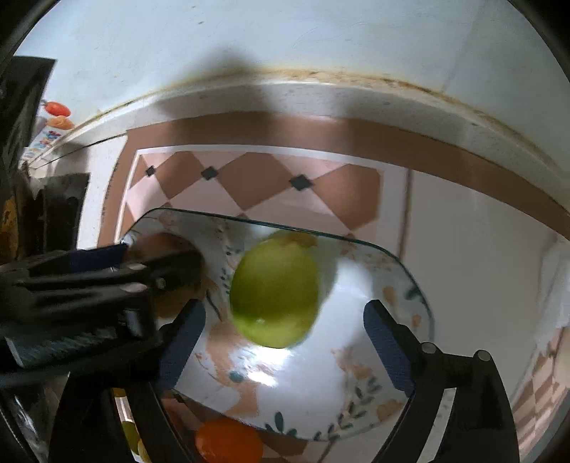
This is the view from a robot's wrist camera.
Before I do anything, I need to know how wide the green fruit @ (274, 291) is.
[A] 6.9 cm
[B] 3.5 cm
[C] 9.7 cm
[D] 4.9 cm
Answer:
D
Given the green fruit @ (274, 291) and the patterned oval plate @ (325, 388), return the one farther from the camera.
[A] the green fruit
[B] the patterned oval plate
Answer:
B
